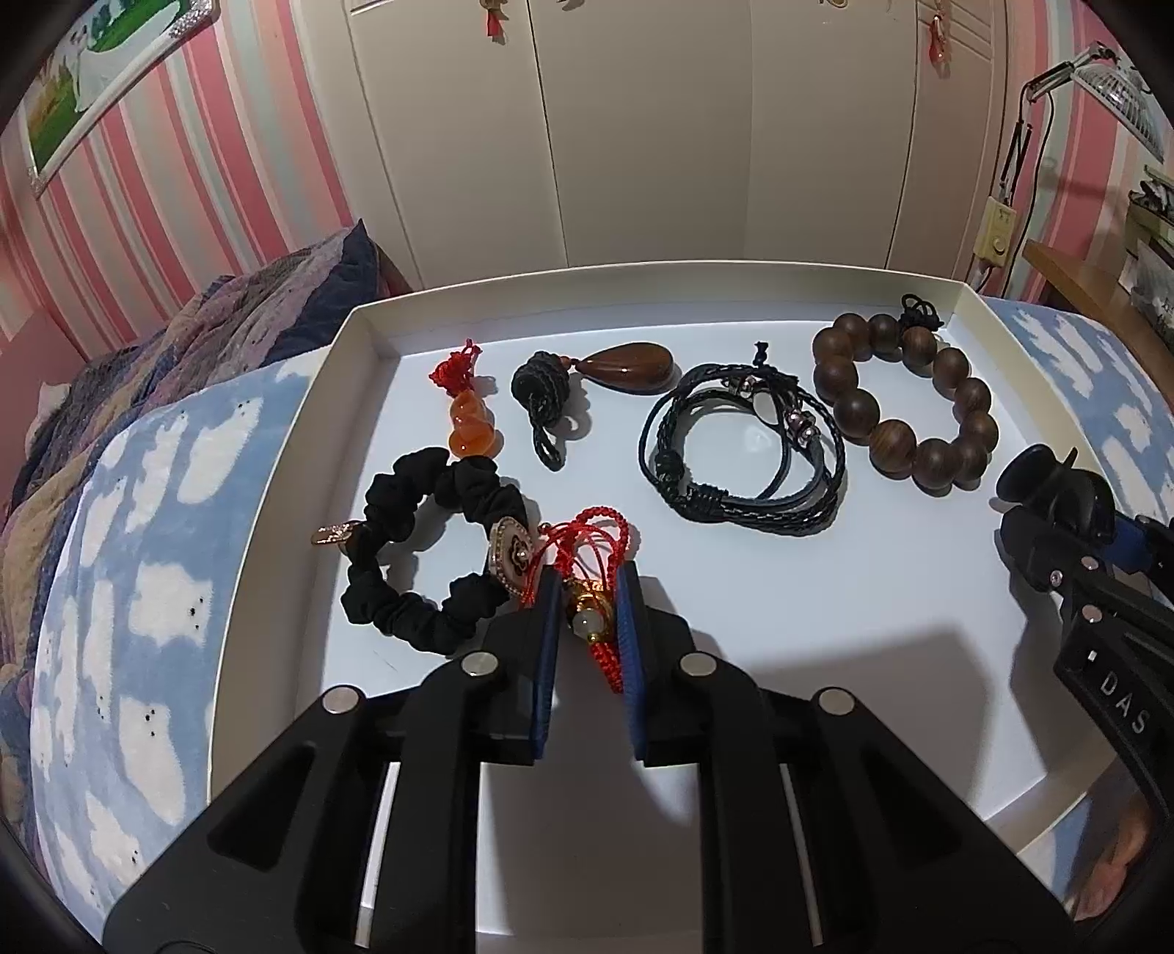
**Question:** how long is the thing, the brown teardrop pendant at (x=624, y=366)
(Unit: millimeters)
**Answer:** ~40 mm

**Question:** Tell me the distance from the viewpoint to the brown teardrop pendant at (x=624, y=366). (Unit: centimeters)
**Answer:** ~17.4 cm

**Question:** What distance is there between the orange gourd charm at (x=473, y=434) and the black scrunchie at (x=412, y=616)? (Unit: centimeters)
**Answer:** ~7.3 cm

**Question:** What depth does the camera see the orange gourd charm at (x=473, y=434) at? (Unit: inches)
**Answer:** ~6.5 in

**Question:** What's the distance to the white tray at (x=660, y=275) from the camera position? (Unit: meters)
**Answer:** ~0.184 m

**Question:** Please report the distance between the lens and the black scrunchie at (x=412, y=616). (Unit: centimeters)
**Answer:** ~11.6 cm

